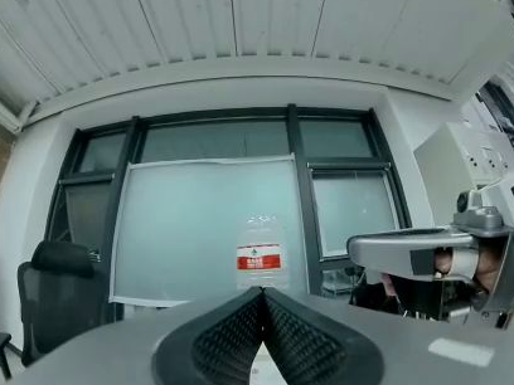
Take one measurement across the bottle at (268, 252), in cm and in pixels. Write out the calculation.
Physical size ≈ 20.3 cm
Endpoints: (237, 252), (286, 252)
Size in the image = 286 - 237 = 49 px
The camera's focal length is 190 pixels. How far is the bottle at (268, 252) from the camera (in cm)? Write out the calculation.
Distance = focal length * physical size / size in the image = 190 * 20.3 / 49 = 78.7 cm
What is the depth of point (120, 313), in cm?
121.1
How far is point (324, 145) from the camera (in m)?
1.767
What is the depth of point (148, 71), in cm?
145.6
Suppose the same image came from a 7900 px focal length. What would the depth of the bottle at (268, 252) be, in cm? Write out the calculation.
Distance = focal length * physical size / size in the image = 7900 * 20.3 / 49 = 3272.9 cm
